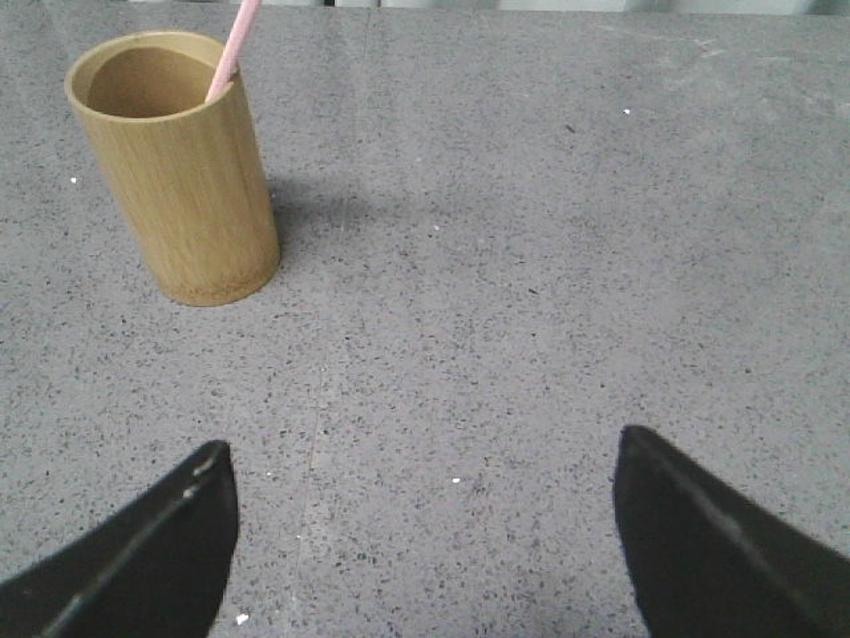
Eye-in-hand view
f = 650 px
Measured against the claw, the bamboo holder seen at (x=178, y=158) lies left.
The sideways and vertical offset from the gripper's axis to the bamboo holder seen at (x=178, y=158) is 0.11 metres left and 0.03 metres up.
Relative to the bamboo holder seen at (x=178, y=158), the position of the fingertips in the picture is lower.
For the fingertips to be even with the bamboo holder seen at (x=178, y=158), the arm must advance 0.21 metres.
